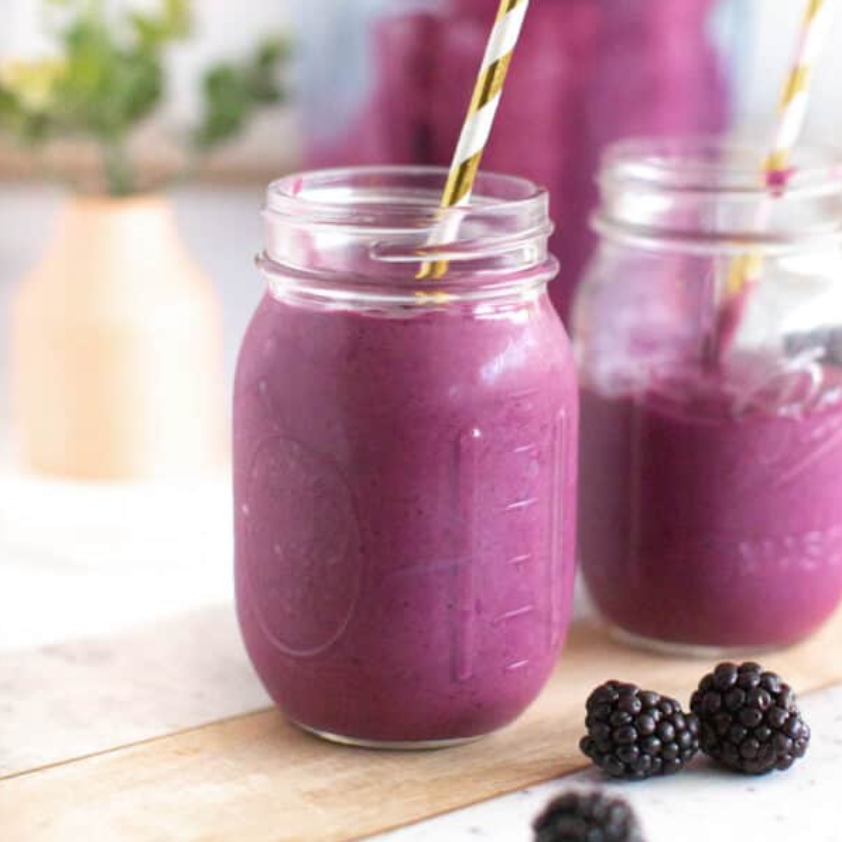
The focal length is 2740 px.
[request] Which one's further back, the pile of blackberry near (714,724) or the blender pitcher?
[reply] blender pitcher
[request] Width of the blender jar with purple smoothie near (403,459) please. Use centimetres. Just the number.
[reply] 7.6
[request] Roughly how long would you say the blender jar with purple smoothie near (403,459) is (centimetres)? Just the number.
[reply] 13.0
[request] Edge to edge, how wide is the blackberry near (637,732) (centimetres)? Just the number.
[reply] 2.0
[request] Compute the depth of the blackberry near (637,732) in camera coordinates. Use centimetres. Just the number.
[reply] 61.4
